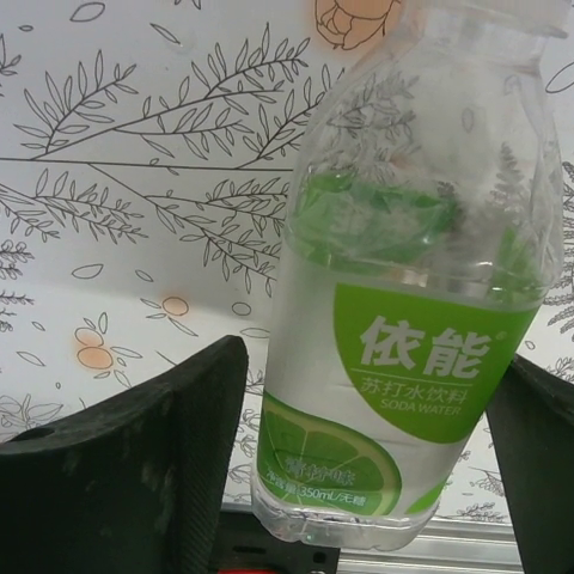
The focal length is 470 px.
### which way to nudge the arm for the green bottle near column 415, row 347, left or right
right

